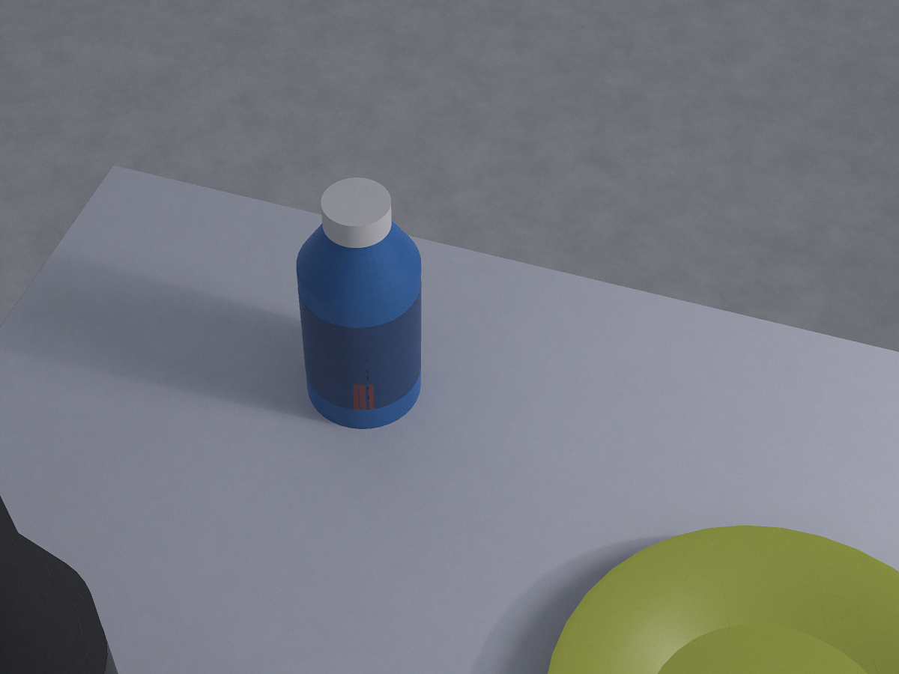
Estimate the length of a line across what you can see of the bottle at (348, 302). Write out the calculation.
Real size ≈ 5.4 cm
Opposite edges: (300, 304), (420, 301)
Size in pixels = sqrt((420 - 300)^2 + (304 - 301)^2) = 120 px
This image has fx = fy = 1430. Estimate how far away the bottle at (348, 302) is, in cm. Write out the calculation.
Distance = focal length * real size / size in pixels = 1430 * 5.4 / 120 = 64.4 cm
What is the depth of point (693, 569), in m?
0.62
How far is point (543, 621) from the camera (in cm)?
61.9
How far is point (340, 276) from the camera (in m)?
0.62
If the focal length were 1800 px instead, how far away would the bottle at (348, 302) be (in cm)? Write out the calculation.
Distance = focal length * real size / size in pixels = 1800 * 5.4 / 120 = 81.0 cm
